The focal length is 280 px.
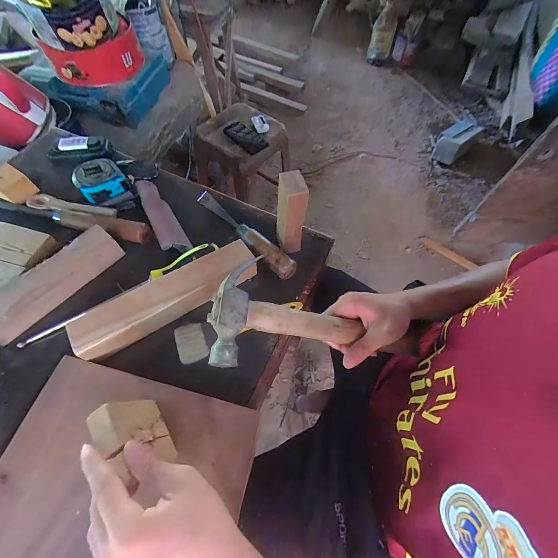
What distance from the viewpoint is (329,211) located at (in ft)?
4.591

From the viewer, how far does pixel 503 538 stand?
6.68 inches

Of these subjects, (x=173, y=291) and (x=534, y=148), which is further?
(x=534, y=148)

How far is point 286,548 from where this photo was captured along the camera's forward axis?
0.431 metres

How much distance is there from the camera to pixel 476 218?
3.753ft

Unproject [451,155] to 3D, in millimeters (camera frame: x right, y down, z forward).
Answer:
(1024, -732, 1668)

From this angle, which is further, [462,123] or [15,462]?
[462,123]

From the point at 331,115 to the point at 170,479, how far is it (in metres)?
1.997

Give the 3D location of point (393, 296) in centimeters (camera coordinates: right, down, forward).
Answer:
(15.0, 2.3, 36.9)

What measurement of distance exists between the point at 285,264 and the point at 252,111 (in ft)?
2.727

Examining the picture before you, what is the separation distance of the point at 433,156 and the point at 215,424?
1.899 m

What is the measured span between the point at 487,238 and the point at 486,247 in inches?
2.34

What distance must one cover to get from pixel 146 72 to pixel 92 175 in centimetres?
56.2

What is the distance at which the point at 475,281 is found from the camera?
385 mm

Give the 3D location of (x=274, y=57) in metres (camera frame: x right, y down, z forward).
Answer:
(-0.028, -1.314, 1.672)

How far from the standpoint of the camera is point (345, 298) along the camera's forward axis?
14.01 inches

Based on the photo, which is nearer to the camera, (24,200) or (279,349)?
(279,349)

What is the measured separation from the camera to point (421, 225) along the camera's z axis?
145.4cm

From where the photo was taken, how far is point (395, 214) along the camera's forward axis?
146.4 centimetres

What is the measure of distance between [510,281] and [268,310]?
226 mm

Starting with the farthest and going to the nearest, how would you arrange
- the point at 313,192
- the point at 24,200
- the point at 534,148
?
the point at 313,192 → the point at 534,148 → the point at 24,200

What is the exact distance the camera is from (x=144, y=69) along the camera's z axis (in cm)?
80.3

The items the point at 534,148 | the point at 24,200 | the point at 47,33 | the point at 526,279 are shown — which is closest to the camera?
the point at 526,279
